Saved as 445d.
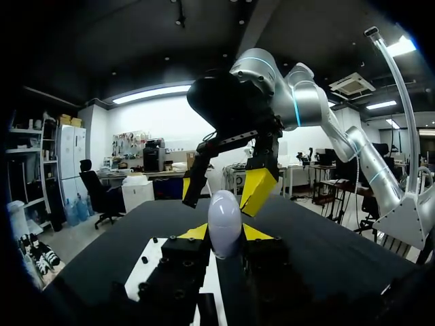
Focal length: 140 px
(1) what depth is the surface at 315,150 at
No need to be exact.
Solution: The photo places the surface at 315,150 at a depth of 11 ft.
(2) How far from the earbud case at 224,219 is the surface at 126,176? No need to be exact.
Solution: Taking depth into account, the surface at 126,176 and the earbud case at 224,219 are 10 ft apart.
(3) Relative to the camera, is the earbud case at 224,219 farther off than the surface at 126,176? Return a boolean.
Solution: false
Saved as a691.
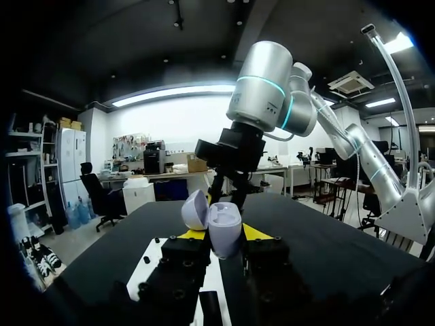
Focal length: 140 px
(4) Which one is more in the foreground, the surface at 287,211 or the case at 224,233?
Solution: In the depth comparison of the surface at 287,211 and the case at 224,233, the closer one is the case at 224,233.
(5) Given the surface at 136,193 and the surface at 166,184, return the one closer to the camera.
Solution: Of the surface at 136,193 and the surface at 166,184, the shallower in depth is the surface at 136,193.
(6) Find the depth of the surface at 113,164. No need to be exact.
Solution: The scene depth at the surface at 113,164 is 9 ft.
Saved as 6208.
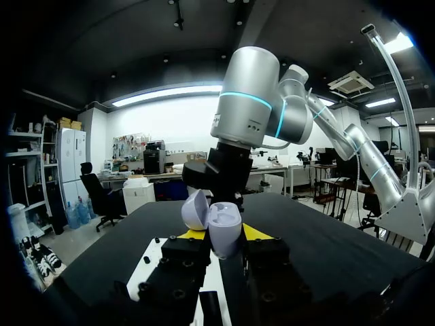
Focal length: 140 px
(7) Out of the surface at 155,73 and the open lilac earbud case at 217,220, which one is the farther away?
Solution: Of the surface at 155,73 and the open lilac earbud case at 217,220, the more remote from the camera is the surface at 155,73.
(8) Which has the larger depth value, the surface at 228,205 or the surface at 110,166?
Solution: Of the surface at 228,205 and the surface at 110,166, the one farther from the camera is the surface at 110,166.
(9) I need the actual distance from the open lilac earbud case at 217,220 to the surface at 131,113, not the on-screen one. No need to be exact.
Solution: Measured in 3D, the distance from the open lilac earbud case at 217,220 to the surface at 131,113 is 13 ft.
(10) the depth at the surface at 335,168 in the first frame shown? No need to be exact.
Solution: Judging by eye, the surface at 335,168 in the first frame shown is 7 ft from the camera.
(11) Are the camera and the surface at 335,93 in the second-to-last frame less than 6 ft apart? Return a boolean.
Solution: false
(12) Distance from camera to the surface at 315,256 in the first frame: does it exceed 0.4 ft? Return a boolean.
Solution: true
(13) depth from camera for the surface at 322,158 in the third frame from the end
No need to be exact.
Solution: The range from the camera to the surface at 322,158 in the third frame from the end is 8 ft.
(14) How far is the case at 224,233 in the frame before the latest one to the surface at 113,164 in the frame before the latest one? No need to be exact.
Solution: The surface at 113,164 in the frame before the latest one lies at a distance from the case at 224,233 in the frame before the latest one of about 13 ft.
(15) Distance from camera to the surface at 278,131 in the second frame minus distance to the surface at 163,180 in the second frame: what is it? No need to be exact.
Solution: Along the viewing axis, the surface at 278,131 in the second frame lies beyond the surface at 163,180 in the second frame by 2 ft.
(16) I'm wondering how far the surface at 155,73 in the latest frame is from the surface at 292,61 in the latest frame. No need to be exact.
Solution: Going straight from the surface at 292,61 in the latest frame to the surface at 155,73 in the latest frame covers 10 ft.
